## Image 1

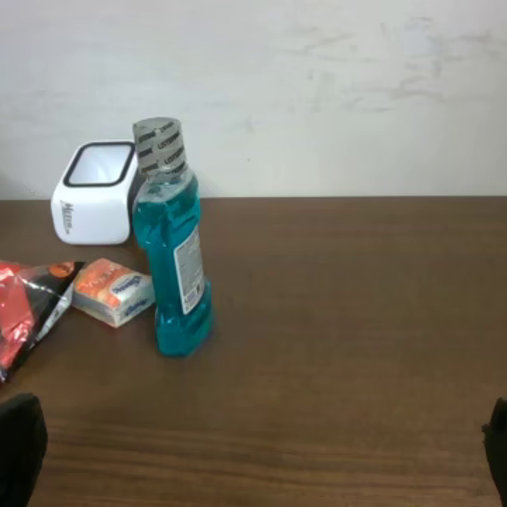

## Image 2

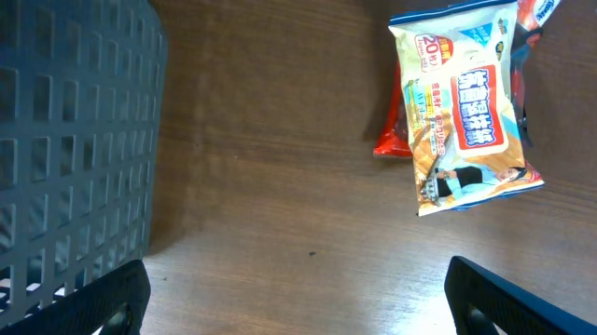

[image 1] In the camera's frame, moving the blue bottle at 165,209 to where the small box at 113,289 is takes 2.6 inches to the left, 2.4 inches down and 3.9 inches forward.
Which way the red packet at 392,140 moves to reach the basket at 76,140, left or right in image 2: left.
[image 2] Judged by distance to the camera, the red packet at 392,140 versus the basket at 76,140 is farther.
